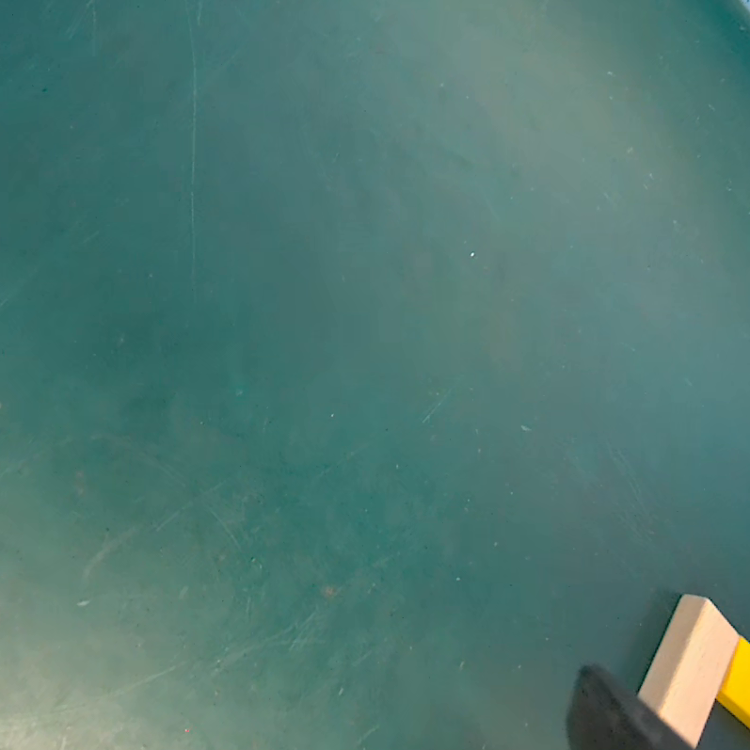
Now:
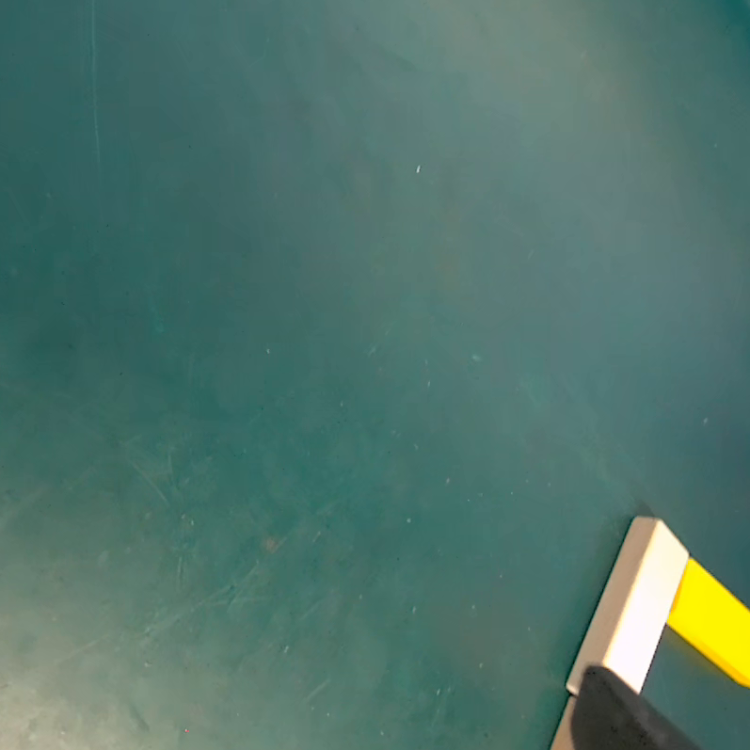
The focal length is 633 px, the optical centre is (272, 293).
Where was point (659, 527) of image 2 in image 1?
[707, 605]
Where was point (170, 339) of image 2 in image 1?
[246, 402]
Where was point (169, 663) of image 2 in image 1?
[236, 695]
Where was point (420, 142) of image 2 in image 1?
[472, 229]
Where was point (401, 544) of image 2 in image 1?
[449, 601]
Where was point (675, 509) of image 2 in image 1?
[725, 587]
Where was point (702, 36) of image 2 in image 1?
out of view
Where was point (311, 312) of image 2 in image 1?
[371, 382]
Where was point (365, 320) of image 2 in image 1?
[419, 390]
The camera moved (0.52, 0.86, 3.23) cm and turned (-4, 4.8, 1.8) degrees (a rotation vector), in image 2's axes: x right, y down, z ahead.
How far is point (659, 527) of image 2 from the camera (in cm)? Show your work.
Same point in image 1: (707, 605)
Lens distortion: small, but non-square pixels can throw off triangulation
Depth ≈ 29.5 cm
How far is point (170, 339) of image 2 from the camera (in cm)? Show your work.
Same point in image 1: (246, 402)
Lens distortion: small, but non-square pixels can throw off triangulation
Depth ≈ 21.8 cm
